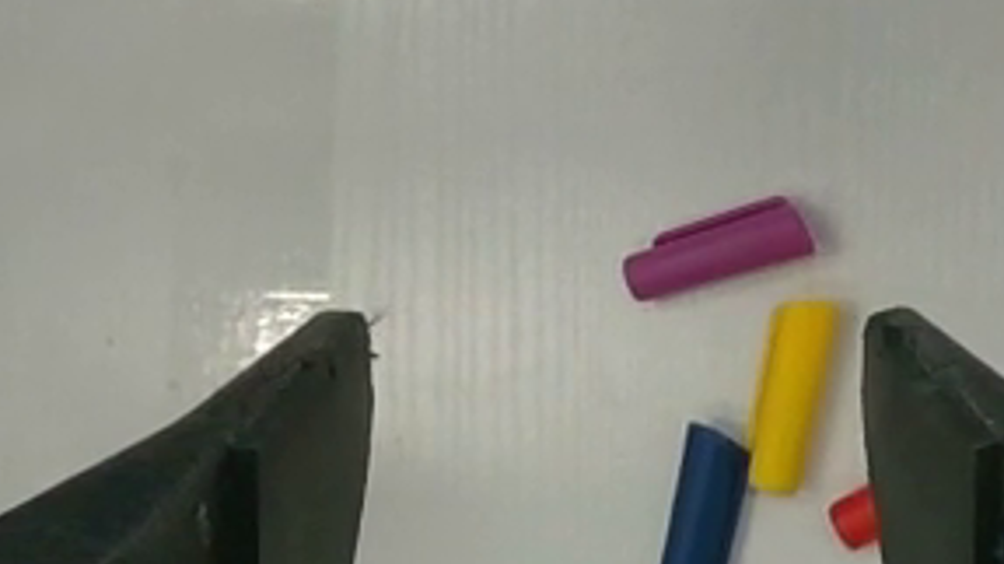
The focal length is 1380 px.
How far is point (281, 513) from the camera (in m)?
0.109
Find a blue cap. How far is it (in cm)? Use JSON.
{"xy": [715, 464], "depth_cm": 29.3}
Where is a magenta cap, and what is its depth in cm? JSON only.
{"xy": [736, 243], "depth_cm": 29.5}
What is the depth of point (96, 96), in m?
0.365
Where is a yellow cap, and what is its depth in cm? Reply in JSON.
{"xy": [799, 348], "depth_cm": 28.8}
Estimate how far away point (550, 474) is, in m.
0.314
